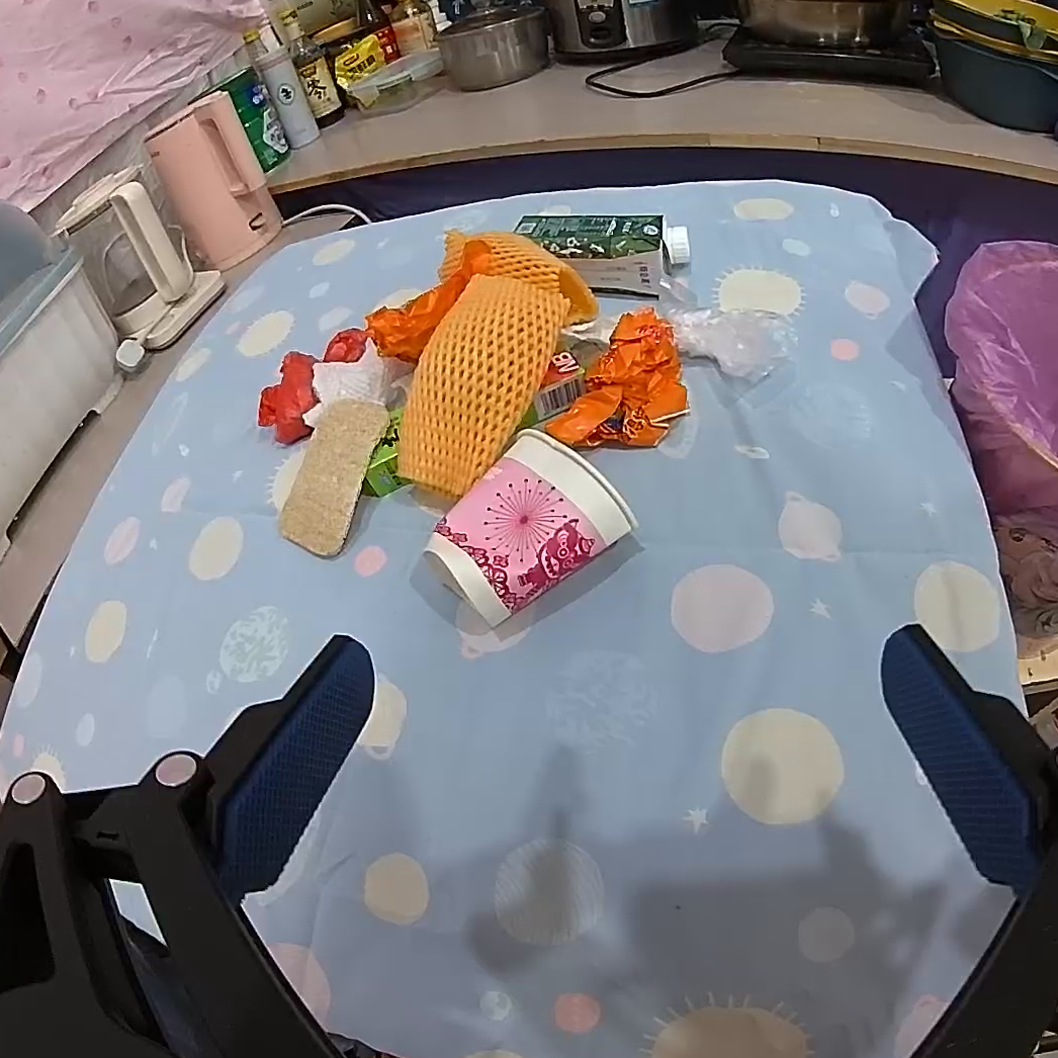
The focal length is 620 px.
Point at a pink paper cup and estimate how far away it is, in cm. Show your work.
Location: (533, 541)
Edges: (466, 601), (593, 465)
Size in the image = √((593 - 466)² + (601 - 465)²) = 186 px
Physical size ≈ 8.6 cm
Depth = focal length · physical size / size in the image = 620 · 8.6 / 186 = 28.7 cm
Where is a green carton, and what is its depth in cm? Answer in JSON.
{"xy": [607, 251], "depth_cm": 42.7}
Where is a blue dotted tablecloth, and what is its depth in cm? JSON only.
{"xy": [723, 858], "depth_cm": 21.1}
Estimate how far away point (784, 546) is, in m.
0.305
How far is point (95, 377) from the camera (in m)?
0.540
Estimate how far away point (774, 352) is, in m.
0.363
